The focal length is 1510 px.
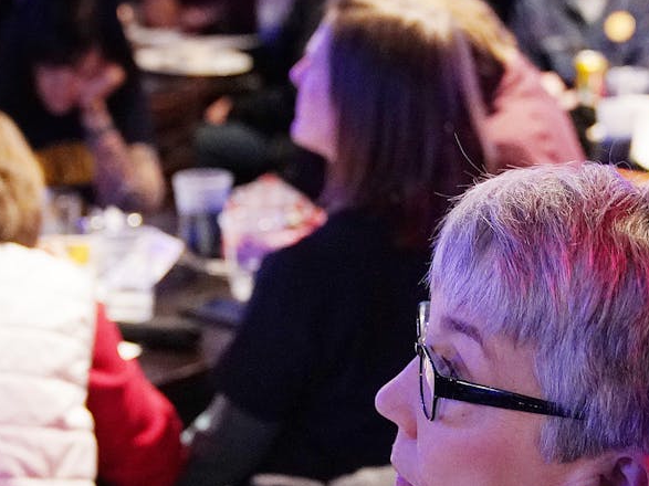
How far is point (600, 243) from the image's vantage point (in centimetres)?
117

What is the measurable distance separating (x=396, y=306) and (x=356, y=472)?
0.79 ft

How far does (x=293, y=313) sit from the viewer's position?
2142mm

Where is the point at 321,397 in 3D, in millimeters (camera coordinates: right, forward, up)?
(-4, 2203, -225)

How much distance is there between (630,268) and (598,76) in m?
3.22

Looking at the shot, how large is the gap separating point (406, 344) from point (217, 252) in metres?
1.17

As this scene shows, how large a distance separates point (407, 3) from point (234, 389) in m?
0.65

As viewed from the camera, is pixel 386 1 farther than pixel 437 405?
Yes

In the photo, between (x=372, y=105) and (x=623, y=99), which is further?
(x=623, y=99)

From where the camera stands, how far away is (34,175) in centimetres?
221

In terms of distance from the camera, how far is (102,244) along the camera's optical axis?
3.11 m

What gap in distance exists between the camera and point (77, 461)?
2.02m

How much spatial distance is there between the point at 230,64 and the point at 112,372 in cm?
327

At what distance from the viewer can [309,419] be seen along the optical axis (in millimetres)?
2227

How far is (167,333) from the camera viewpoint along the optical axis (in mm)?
2647

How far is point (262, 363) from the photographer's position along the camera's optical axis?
2177 millimetres

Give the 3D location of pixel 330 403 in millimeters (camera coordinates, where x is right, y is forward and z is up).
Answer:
(8, 2198, -234)

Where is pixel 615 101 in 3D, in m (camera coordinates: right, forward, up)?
(0.72, 3.71, 0.35)

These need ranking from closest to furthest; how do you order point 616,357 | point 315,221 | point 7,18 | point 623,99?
point 616,357, point 315,221, point 623,99, point 7,18

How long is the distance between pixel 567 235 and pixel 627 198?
6 cm

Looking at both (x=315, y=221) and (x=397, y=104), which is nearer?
(x=397, y=104)

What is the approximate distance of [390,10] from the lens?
2286mm

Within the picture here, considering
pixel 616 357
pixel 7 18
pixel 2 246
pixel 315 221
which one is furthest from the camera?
pixel 7 18
